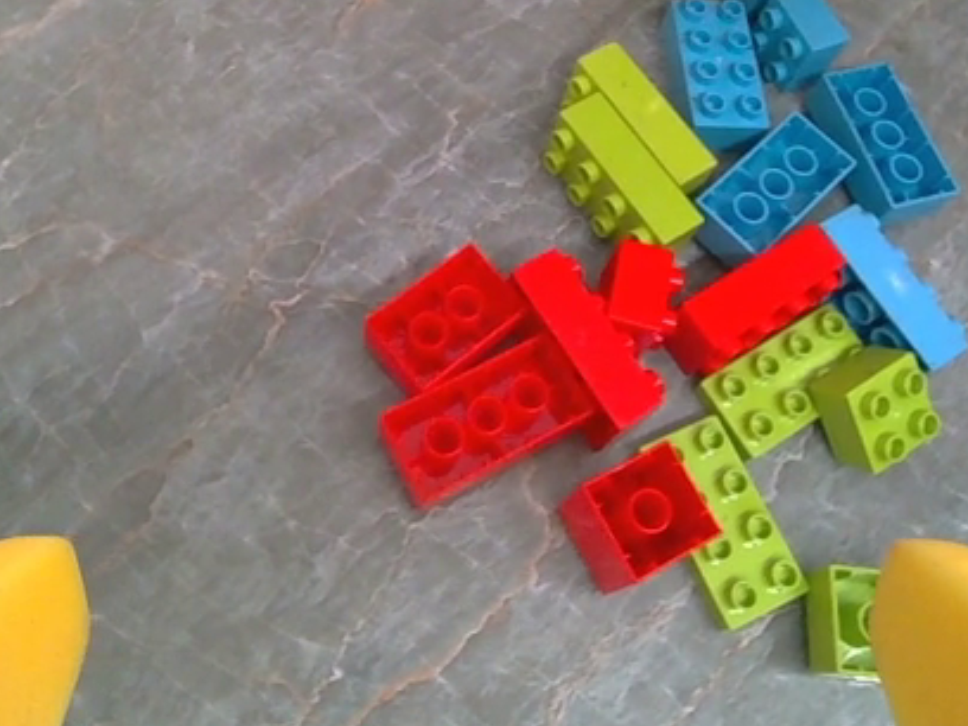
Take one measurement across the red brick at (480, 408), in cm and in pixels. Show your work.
True size ≈ 3.3 cm
Opposite edges: (464, 375), (509, 464)
Apparent size = √((509 - 464)² + (464 - 375)²) = 100 px
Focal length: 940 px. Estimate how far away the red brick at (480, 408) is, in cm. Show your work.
Distance from the camera = focal length × true size / apparent size = 940 × 3.3 / 100 = 31.0 cm
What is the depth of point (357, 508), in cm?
30.7
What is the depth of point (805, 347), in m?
0.338
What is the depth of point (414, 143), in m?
0.371
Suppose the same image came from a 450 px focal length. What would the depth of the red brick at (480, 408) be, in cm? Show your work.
Distance from the camera = focal length × true size / apparent size = 450 × 3.3 / 100 = 14.8 cm
